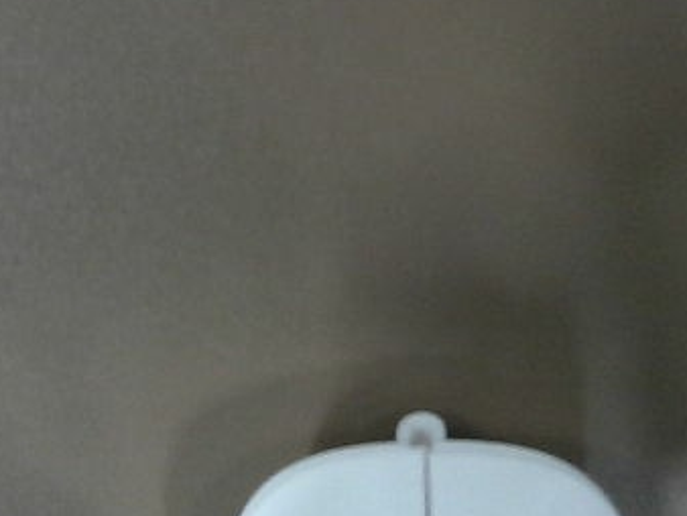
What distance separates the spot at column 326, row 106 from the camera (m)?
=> 0.10 m.
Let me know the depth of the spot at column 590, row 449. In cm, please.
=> 13 cm.
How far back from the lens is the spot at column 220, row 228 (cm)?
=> 11 cm.
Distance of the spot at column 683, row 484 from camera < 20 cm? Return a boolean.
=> True
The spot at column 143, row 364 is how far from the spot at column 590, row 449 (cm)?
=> 6 cm.
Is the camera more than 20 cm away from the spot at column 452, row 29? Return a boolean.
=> False
